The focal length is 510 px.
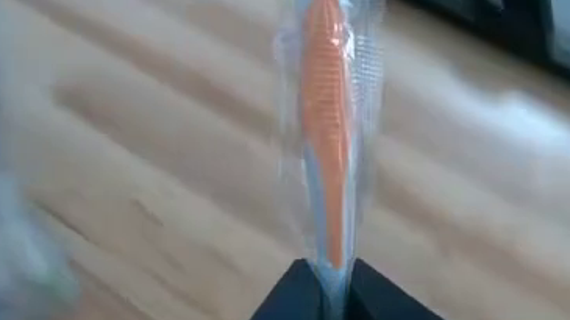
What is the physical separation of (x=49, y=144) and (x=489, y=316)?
0.215m

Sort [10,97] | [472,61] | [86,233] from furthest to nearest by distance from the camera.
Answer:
[472,61]
[10,97]
[86,233]

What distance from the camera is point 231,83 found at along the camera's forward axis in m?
0.269

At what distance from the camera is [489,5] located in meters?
0.300

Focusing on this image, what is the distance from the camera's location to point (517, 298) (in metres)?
0.226

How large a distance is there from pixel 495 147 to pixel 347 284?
21.0cm

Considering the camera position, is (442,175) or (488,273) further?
(442,175)

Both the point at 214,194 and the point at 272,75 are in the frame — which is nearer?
the point at 214,194

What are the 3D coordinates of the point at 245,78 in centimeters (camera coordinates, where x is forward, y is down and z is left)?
(27.1, -4.3, 2.1)

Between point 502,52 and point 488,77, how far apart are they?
0.025 m

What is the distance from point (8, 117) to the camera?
23.9cm

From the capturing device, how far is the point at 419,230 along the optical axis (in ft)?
0.781

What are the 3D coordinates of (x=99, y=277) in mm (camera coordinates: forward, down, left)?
(206, 48, 77)

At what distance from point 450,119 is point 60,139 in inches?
7.86

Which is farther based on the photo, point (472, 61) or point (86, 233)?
point (472, 61)

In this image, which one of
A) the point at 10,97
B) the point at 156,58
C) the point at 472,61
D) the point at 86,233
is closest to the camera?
the point at 86,233

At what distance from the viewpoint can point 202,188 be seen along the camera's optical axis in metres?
0.233

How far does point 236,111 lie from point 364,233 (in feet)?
0.291

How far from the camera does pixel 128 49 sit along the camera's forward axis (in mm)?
271

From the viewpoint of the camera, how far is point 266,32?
29.1 centimetres

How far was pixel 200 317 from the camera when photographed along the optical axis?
20.3 centimetres

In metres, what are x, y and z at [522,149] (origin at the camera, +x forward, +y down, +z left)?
(0.273, -0.006, -0.128)

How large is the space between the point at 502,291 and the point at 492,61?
0.472 feet
